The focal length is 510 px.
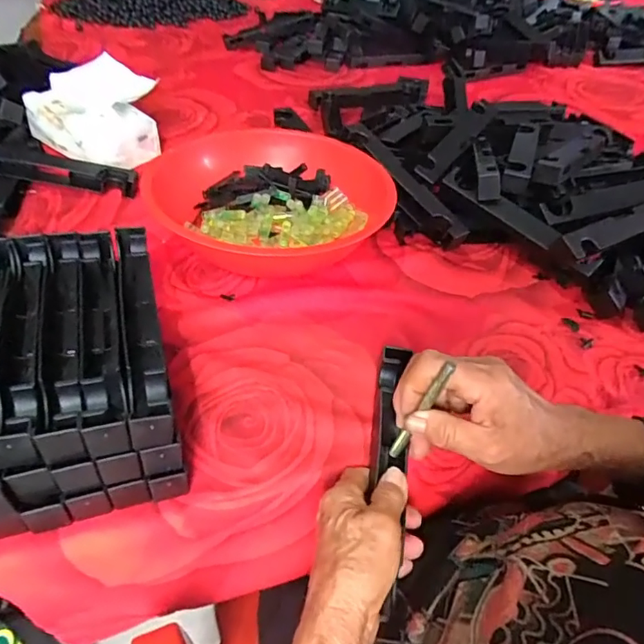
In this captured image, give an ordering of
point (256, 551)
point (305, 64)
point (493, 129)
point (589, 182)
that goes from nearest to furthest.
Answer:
point (256, 551) < point (589, 182) < point (493, 129) < point (305, 64)

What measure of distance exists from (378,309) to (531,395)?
0.653 ft

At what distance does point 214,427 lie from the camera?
0.386 m

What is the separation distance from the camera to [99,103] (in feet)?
2.109

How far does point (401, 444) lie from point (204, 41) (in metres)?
1.152

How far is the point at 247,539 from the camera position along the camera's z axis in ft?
1.224

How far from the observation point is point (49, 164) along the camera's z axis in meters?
0.597

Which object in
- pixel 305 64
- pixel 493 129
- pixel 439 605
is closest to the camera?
pixel 439 605

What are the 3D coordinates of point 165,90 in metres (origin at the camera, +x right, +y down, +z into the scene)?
(-0.271, -0.402, 0.878)

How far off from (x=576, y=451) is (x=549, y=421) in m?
0.026

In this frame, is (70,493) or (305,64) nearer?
(70,493)

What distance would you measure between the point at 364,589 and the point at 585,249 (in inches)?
16.86

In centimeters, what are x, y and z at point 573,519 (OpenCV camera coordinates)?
(15.0, 11.7, 30.0)

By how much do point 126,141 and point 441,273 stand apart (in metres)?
0.428

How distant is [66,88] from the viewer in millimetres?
669

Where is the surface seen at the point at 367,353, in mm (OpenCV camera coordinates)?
(41, 28, 456)

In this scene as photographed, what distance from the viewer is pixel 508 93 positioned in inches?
41.35

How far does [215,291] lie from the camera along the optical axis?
1.640ft

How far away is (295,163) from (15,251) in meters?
0.332

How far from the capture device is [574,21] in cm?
125.3

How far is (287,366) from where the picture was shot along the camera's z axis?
0.441 metres

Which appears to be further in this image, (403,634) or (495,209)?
(495,209)

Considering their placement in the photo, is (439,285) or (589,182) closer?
(439,285)
